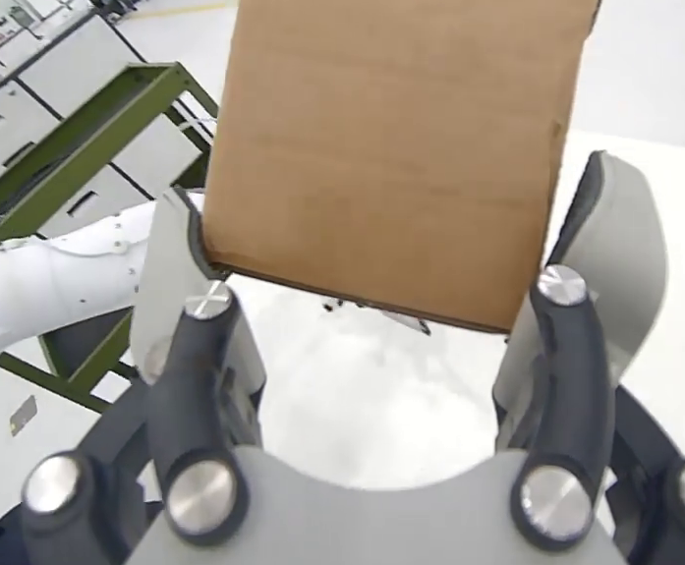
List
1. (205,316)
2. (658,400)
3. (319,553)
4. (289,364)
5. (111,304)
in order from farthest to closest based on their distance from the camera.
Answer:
(289,364)
(111,304)
(658,400)
(205,316)
(319,553)

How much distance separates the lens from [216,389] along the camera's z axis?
0.082 meters

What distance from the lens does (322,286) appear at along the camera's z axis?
0.337 feet

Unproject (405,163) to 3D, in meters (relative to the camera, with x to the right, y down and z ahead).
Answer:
(0.012, -0.024, 0.093)

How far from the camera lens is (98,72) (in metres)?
1.469

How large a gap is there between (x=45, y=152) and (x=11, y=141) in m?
0.601

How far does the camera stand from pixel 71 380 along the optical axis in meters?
0.984

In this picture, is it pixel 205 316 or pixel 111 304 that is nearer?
pixel 205 316

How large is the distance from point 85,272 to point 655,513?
0.448 meters

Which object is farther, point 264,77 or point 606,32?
point 606,32

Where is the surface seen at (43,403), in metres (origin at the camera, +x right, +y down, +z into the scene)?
(-1.077, 0.424, 1.882)

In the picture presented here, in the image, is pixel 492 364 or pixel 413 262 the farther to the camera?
pixel 492 364

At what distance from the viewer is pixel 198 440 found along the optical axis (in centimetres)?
7.3

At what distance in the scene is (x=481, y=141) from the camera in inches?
3.48

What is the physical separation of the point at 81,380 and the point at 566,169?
953mm

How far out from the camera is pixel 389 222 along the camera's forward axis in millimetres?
96

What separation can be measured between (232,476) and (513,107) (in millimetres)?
77

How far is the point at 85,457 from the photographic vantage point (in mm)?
86

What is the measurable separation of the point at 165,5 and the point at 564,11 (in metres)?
5.443

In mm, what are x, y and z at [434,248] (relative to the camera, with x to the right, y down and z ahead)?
(18, -7, 95)

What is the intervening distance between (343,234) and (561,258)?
4.4 centimetres

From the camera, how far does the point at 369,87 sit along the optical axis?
91 millimetres

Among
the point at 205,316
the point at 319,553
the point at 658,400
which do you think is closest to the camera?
the point at 319,553
